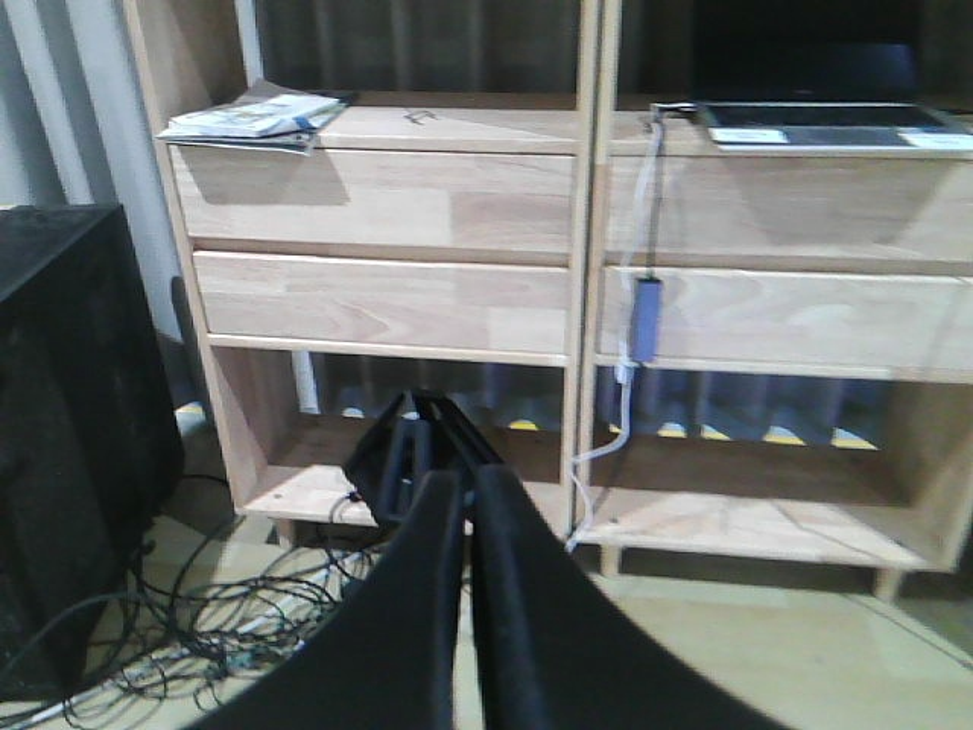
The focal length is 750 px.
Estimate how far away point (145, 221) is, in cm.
150.7
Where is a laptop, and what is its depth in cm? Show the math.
Position in the image: (798, 75)
Edge pixels: (694, 76), (917, 76)
Apparent size = 917 − 694 = 223 px
True size ≈ 29.5 cm
Distance from the camera = focal length × true size / apparent size = 750 × 29.5 / 223 = 99.2 cm
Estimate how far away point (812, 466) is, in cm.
138.5
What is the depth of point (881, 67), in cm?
102.4
